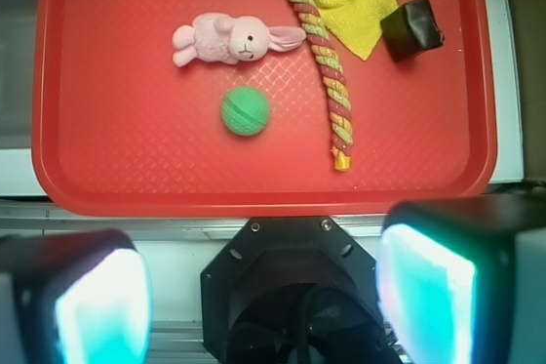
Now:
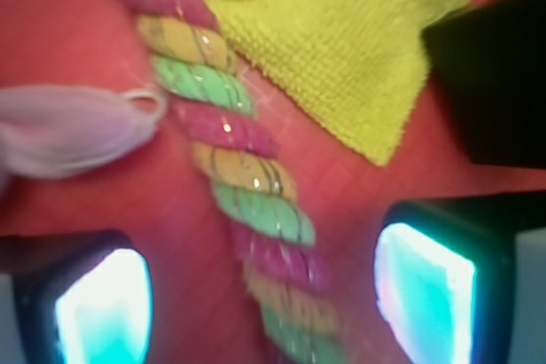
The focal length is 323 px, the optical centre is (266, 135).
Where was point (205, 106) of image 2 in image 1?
[317, 36]
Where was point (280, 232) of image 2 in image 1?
[334, 67]
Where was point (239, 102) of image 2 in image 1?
[325, 35]
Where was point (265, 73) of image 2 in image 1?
[331, 31]
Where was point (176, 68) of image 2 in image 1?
[310, 26]
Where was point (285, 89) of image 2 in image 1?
[336, 35]
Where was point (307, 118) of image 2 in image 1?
[342, 44]
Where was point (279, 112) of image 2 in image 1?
[334, 42]
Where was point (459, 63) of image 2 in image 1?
[388, 29]
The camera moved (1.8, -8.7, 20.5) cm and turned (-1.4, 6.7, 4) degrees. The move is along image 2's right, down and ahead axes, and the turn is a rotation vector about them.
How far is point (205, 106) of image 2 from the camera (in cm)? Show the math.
In image 1: (317, 36)
Lens distortion: small
Without the rotation = (317, 36) rotated by (1.4, -6.7, -4) degrees = (272, 26)
Disparity in y = 26 - 106 = -80 px
Pixels from centre = 26 - 135 = -109 px
Depth = (focal length · move down - pixels from centre · move ahead) / disparity = (323 · (-8.7) - (-109) · 20.5) / (-80) = (-2810.1 - (-2234.5)) / (-80) = -575.6 / (-80) = 7.2 cm
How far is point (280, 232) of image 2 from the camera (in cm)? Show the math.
In image 1: (334, 67)
Lens distortion: small
Without the rotation = (334, 67) rotated by (1.4, -6.7, -4) degrees = (291, 57)
Disparity in y = 57 - 232 = -175 px
Pixels from centre = 57 - 135 = -78 px
Depth = (focal length · move down - pixels from centre · move ahead) / disparity = (323 · (-8.7) - (-78) · 20.5) / (-175) = (-2810.1 - (-1599)) / (-175) = -1211.1 / (-175) = 6.9 cm
